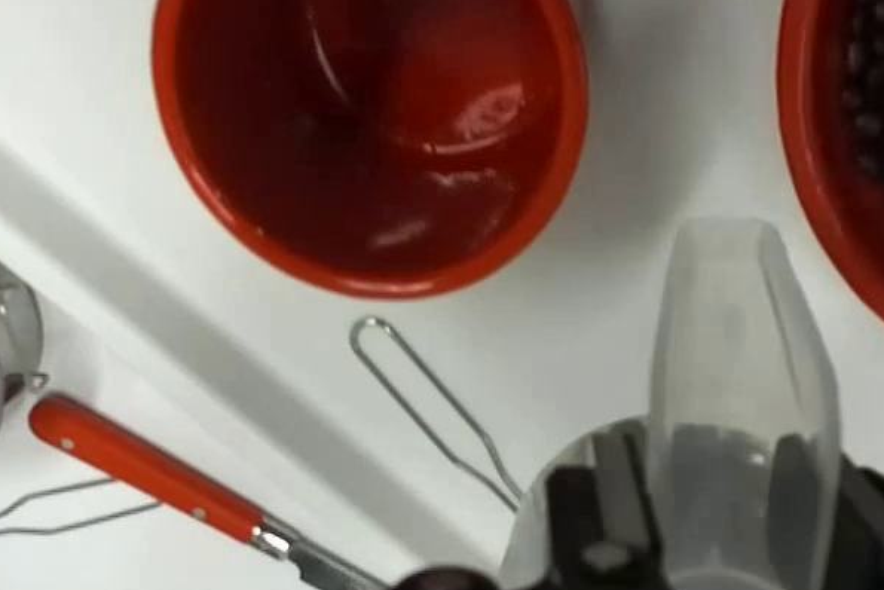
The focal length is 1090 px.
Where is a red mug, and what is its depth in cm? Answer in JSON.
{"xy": [366, 39], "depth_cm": 28.4}
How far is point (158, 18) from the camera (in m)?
0.220
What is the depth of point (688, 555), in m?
0.150
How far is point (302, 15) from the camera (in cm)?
27.6
